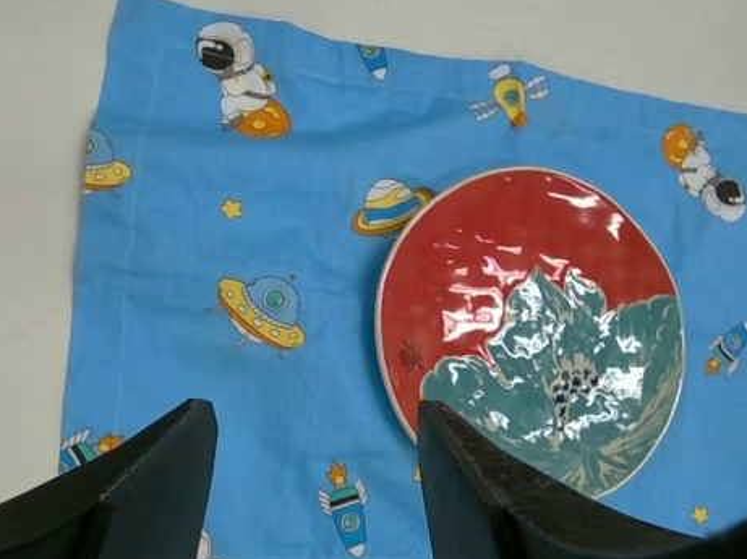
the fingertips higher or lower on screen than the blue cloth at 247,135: lower
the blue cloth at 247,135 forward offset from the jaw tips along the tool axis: 26.0 cm
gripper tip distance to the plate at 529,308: 29.4 cm
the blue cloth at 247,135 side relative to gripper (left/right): left
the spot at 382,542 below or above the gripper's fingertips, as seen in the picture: below
